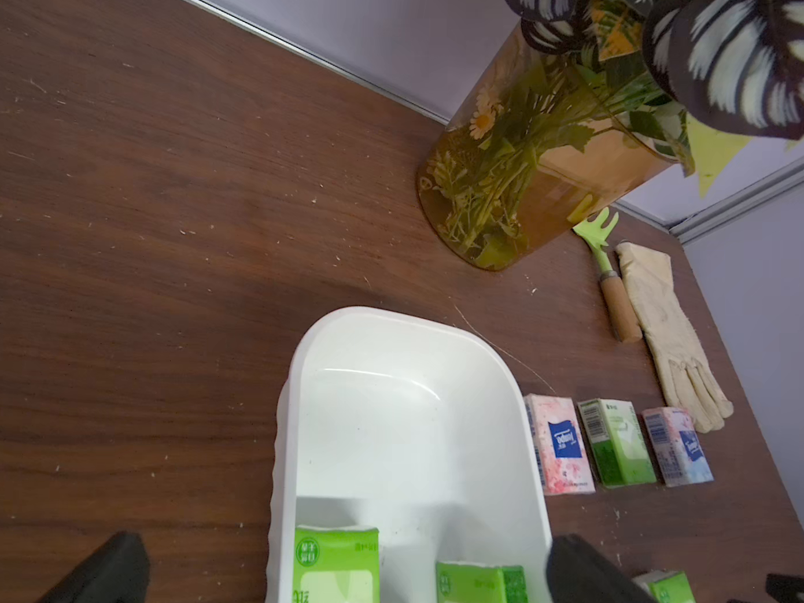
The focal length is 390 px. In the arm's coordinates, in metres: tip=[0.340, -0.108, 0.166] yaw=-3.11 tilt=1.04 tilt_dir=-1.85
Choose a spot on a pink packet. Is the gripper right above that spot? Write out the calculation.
Pink packet: at (553, 420)
Where the gripper would land: (225, 544)
Error right in the picture ≈ 0.253 m
Error up in the picture ≈ 0.088 m
Picture right, in the arm's axes = (cos(yaw), sin(yaw)) = (cos(-3.11), sin(-3.11)) = (-1.000, -0.032)
Picture up, in the arm's axes = (-sin(yaw), cos(yaw)) = (0.032, -1.000)
Move = error right * picture right + error up * picture up = 0.253 * (-1.000, -0.032) + 0.088 * (0.032, -1.000) = (-0.250, -0.096) m
New position = tip + move = (0.340, -0.108) + (-0.250, -0.096) = (0.090, -0.204) m
Distance to move = sqrt((-0.250)^2 + (-0.096)^2) = 0.268 m
Lined up (within 0.02 m)? 0.268 >= 0.02, so no
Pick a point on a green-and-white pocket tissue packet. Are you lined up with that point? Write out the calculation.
Green-and-white pocket tissue packet: at (334, 552)
Where the gripper would land: (225, 544)
Error right in the picture ≈ 0.050 m
Error up in the picture ≈ -0.004 m
Picture right, in the arm's axes = (cos(yaw), sin(yaw)) = (cos(-3.11), sin(-3.11)) = (-1.000, -0.032)
Picture up, in the arm's axes = (-sin(yaw), cos(yaw)) = (0.032, -1.000)
Move = error right * picture right + error up * picture up = 0.050 * (-1.000, -0.032) + (-0.004) * (0.032, -1.000) = (-0.050, 0.002) m
New position = tip + move = (0.340, -0.108) + (-0.050, 0.002) = (0.290, -0.106) m
Distance to move = sqrt((-0.050)^2 + 0.002^2) = 0.050 m
Lined up (within 0.02 m)? 0.050 >= 0.02, so no
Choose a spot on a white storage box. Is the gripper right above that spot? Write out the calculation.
White storage box: at (403, 444)
Where the gripper would land: (225, 544)
Error right in the picture ≈ 0.115 m
Error up in the picture ≈ 0.059 m
Picture right, in the arm's axes = (cos(yaw), sin(yaw)) = (cos(-3.11), sin(-3.11)) = (-1.000, -0.032)
Picture up, in the arm's axes = (-sin(yaw), cos(yaw)) = (0.032, -1.000)
Move = error right * picture right + error up * picture up = 0.115 * (-1.000, -0.032) + 0.059 * (0.032, -1.000) = (-0.113, -0.063) m
New position = tip + move = (0.340, -0.108) + (-0.113, -0.063) = (0.227, -0.171) m
Distance to move = sqrt((-0.113)^2 + (-0.063)^2) = 0.129 m
Lined up (within 0.02 m)? 0.129 >= 0.02, so no
